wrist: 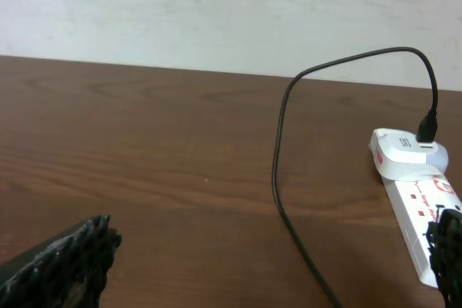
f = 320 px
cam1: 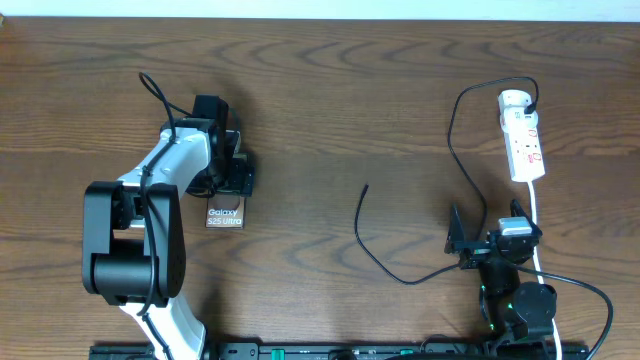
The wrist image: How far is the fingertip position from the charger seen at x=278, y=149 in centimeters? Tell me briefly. 31 cm away.
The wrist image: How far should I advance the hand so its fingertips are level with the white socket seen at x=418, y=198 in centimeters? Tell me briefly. 19 cm more.
